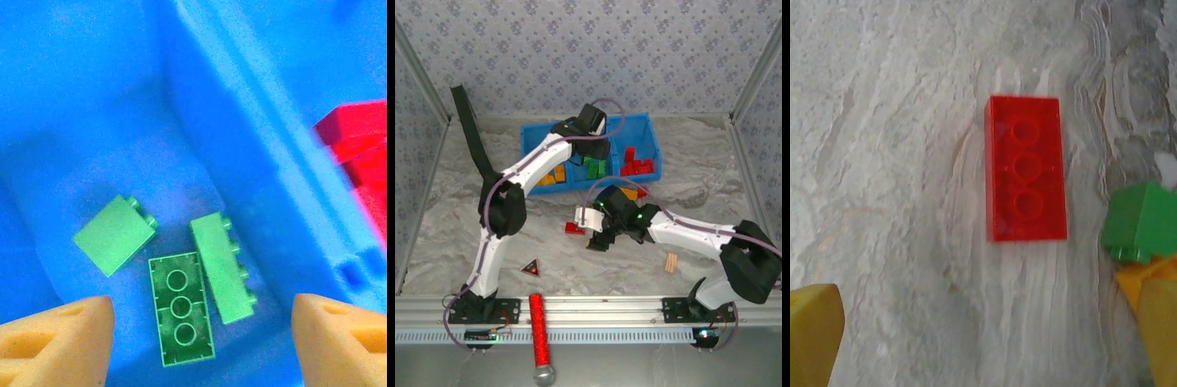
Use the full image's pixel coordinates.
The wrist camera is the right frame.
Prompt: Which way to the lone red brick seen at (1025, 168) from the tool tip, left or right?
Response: Right

